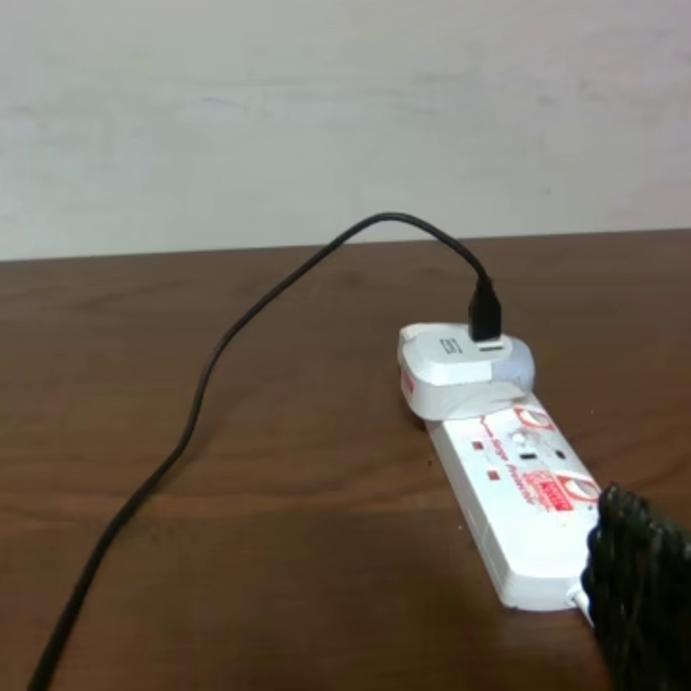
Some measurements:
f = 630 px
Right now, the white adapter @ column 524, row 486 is 9.4 inches from the gripper tips.
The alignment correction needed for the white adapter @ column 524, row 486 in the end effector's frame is 4.8 inches right and 4.5 inches down.
